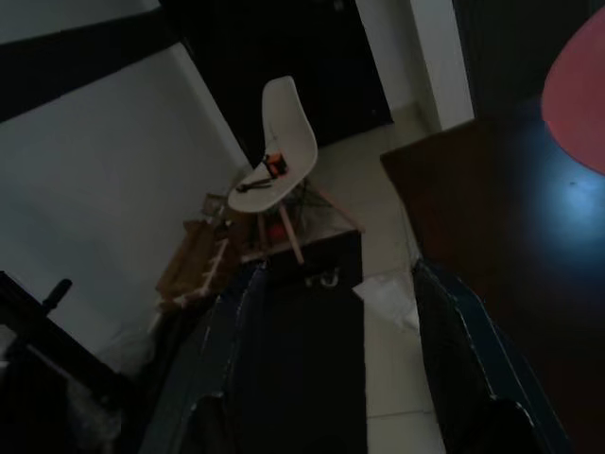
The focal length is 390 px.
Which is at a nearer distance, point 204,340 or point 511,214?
point 204,340

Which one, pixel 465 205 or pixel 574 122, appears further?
pixel 465 205

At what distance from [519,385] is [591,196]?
1.398 feet

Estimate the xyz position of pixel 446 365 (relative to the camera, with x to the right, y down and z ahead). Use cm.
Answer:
(3.1, 3.1, 8.6)

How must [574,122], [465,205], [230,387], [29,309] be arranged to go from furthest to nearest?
[29,309], [465,205], [574,122], [230,387]

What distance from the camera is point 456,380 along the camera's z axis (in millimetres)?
81

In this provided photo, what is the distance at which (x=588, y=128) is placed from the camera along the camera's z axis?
0.317 metres

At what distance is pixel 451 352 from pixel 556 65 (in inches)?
14.66

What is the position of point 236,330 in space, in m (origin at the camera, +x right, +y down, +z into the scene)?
(-0.014, 0.021, 0.080)

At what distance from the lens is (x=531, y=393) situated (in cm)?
6.7

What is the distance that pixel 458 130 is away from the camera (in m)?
0.631

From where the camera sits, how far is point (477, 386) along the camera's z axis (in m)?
0.072

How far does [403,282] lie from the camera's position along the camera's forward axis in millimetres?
1312

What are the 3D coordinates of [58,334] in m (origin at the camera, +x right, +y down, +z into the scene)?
(-0.641, 0.278, 0.994)

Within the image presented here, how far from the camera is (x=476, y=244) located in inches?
16.43

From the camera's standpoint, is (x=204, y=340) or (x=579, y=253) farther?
(x=579, y=253)

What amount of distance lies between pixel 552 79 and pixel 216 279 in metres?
1.430

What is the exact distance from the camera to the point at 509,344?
0.243 ft

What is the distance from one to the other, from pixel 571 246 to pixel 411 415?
73.5cm

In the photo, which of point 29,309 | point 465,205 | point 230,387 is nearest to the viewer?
point 230,387

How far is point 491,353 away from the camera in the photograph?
7.3 cm
